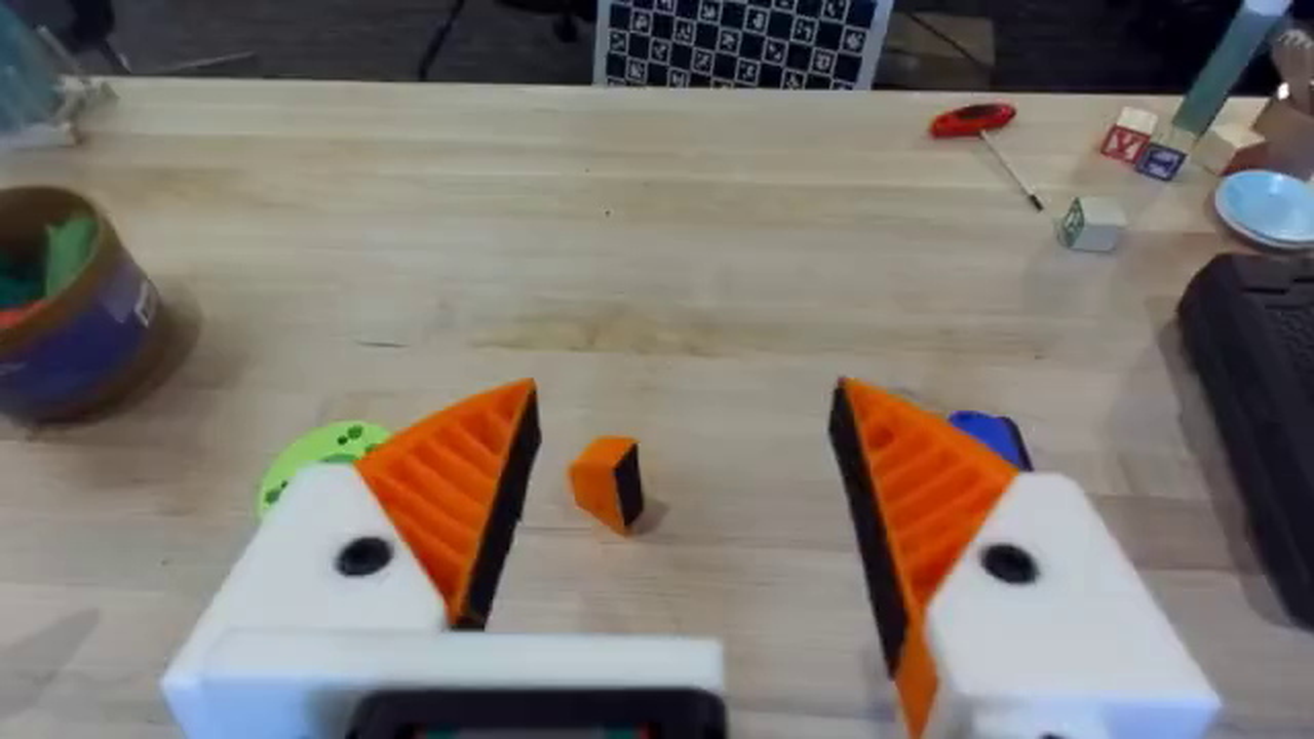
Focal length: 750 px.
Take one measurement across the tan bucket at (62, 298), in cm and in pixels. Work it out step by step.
Real size ~ 14.5 cm
Edges: (89, 200), (89, 417)
Size in the image = 417 - 200 = 217 px
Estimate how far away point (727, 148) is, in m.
0.658
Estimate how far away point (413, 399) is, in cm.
51.1
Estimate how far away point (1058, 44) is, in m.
2.228
